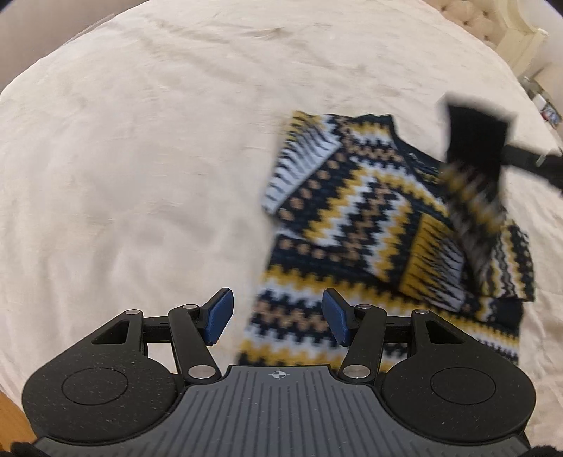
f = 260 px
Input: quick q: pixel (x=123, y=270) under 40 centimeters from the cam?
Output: Yes.
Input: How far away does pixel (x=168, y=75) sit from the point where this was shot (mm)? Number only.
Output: 325
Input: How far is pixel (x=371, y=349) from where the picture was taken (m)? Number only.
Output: 0.071
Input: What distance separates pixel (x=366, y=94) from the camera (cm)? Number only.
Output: 38.5
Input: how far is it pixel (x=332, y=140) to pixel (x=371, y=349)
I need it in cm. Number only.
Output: 28.7
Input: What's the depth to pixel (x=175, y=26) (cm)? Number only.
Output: 38.8
